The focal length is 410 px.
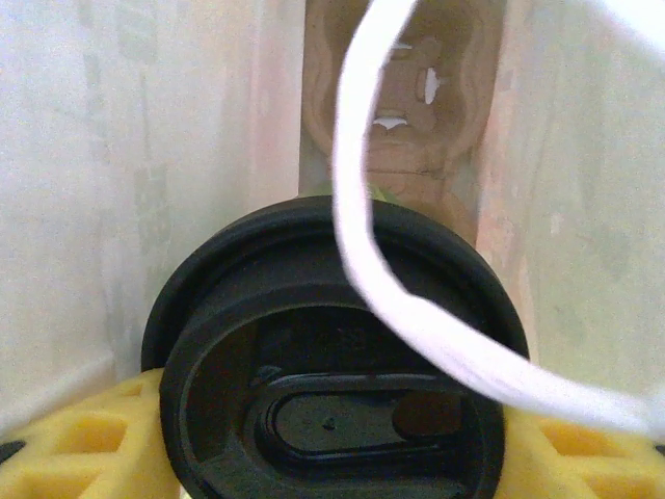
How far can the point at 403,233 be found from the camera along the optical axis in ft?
0.268

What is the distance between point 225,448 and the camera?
8.0 centimetres

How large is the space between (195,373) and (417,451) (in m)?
0.050

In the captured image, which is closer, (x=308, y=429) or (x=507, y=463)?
(x=507, y=463)

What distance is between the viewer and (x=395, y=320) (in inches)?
2.87

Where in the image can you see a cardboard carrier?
(400,135)

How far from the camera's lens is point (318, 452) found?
8.9 centimetres

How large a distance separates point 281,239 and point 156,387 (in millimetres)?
38

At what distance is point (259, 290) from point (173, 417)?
2.8 centimetres

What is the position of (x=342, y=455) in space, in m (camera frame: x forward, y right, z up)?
(0.089, 0.001, -0.046)

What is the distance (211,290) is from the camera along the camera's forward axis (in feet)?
0.271

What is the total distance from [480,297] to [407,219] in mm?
24

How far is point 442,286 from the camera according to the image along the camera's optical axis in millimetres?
83

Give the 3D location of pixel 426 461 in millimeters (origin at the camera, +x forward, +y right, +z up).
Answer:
(85, 19, -45)

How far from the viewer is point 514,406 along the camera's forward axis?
7.5cm

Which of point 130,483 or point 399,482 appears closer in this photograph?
point 130,483

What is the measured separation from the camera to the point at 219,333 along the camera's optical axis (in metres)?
0.071
